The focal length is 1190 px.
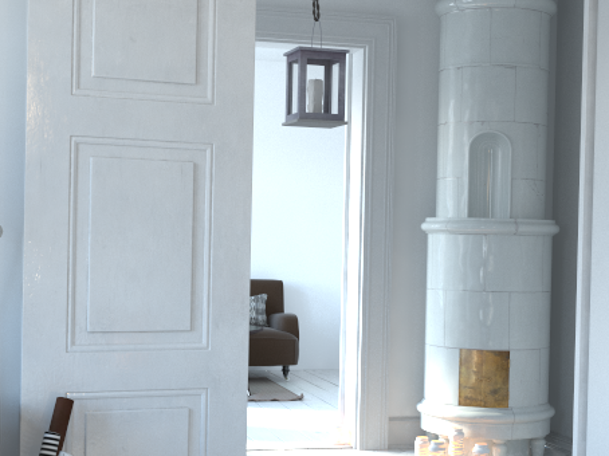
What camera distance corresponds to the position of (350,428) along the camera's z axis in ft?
22.7

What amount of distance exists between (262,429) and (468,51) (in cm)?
269

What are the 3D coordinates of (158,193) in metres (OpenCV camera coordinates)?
(-0.42, -0.10, 3.43)

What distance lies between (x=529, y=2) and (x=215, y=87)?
343cm

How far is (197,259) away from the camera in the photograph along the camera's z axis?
3.49m

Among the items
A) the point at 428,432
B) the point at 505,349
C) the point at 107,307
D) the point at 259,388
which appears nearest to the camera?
the point at 107,307

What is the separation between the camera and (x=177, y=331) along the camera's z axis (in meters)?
3.47

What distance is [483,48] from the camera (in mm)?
6503

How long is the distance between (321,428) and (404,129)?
2.03 meters

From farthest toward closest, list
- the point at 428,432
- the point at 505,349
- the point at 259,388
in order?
1. the point at 259,388
2. the point at 428,432
3. the point at 505,349

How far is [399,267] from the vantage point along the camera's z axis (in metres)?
6.94

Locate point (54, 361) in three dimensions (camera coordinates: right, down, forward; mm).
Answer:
(-695, 372, 3316)

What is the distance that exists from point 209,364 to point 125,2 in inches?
42.1

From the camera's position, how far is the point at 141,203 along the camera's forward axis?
3.41 m

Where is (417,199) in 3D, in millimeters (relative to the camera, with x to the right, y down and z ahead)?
(665, -168, 6962)

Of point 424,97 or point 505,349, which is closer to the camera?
point 505,349

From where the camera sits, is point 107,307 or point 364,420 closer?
point 107,307

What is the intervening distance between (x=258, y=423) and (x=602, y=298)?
404cm

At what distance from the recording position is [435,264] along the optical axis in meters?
6.62

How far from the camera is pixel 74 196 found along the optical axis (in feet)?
11.0

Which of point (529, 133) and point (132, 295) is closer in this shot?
point (132, 295)

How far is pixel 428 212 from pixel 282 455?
1647 millimetres

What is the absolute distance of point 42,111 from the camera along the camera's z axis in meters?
3.30
